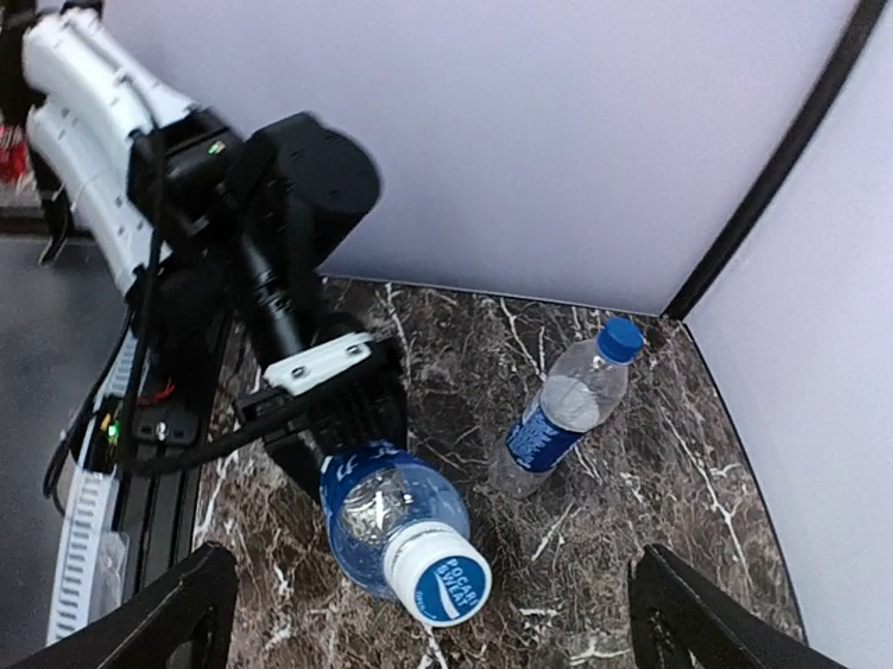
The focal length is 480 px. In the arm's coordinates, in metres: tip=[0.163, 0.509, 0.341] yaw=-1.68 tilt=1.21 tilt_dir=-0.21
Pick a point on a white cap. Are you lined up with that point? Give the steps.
White cap: at (441, 579)
Spot straight below the gripper: (337, 660)
Offset right in the picture ≈ 0.013 m
Offset up in the picture ≈ 0.010 m
Picture right, in the arm's axes = (cos(yaw), sin(yaw)) = (cos(-1.68), sin(-1.68)) = (-0.109, -0.994)
Picture up, in the arm's axes = (-sin(yaw), cos(yaw)) = (0.994, -0.109)
Move = offset right * picture right + offset up * picture up = 0.013 * (-0.109, -0.994) + 0.010 * (0.994, -0.109) = (0.009, -0.014) m
Goal = tip + move = (0.163, 0.509) + (0.009, -0.014) = (0.172, 0.495) m
Distance to move = sqrt(0.009^2 + (-0.014)^2) = 0.017 m
Lined up (within 0.02 m)? 0.017 < 0.02, so yes
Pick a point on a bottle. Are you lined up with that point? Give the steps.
Bottle: at (583, 389)
Spot straight below the gripper: (337, 660)
Offset right in the picture ≈ 0.151 m
Offset up in the picture ≈ 0.175 m
Picture right, in the arm's axes = (cos(yaw), sin(yaw)) = (cos(-1.68), sin(-1.68)) = (-0.109, -0.994)
Picture up, in the arm's axes = (-sin(yaw), cos(yaw)) = (0.994, -0.109)
Move = offset right * picture right + offset up * picture up = 0.151 * (-0.109, -0.994) + 0.175 * (0.994, -0.109) = (0.157, -0.169) m
Goal = tip + move = (0.163, 0.509) + (0.157, -0.169) = (0.320, 0.340) m
Distance to move = sqrt(0.157^2 + (-0.169)^2) = 0.231 m
Lined up (within 0.02 m)? 0.231 >= 0.02, so no
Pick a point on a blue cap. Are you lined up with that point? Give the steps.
Blue cap: at (618, 342)
Spot straight below the gripper: (337, 660)
Offset right in the picture ≈ 0.154 m
Offset up in the picture ≈ 0.182 m
Picture right, in the arm's axes = (cos(yaw), sin(yaw)) = (cos(-1.68), sin(-1.68)) = (-0.109, -0.994)
Picture up, in the arm's axes = (-sin(yaw), cos(yaw)) = (0.994, -0.109)
Move = offset right * picture right + offset up * picture up = 0.154 * (-0.109, -0.994) + 0.182 * (0.994, -0.109) = (0.164, -0.173) m
Goal = tip + move = (0.163, 0.509) + (0.164, -0.173) = (0.327, 0.336) m
Distance to move = sqrt(0.164^2 + (-0.173)^2) = 0.238 m
Lined up (within 0.02 m)? 0.238 >= 0.02, so no
